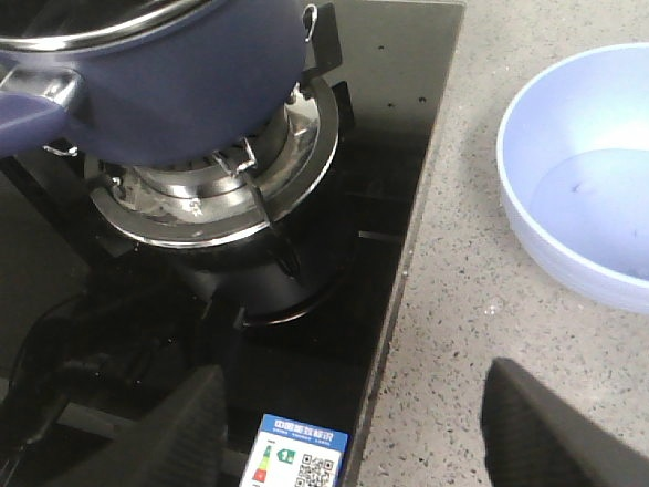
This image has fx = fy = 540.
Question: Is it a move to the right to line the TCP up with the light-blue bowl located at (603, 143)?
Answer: yes

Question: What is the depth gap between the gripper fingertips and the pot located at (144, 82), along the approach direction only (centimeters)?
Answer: 16.0 cm

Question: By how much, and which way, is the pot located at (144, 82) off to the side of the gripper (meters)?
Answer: 0.095 m left

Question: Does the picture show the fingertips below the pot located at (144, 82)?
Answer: yes

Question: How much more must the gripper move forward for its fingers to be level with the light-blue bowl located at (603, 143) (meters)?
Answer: 0.230 m

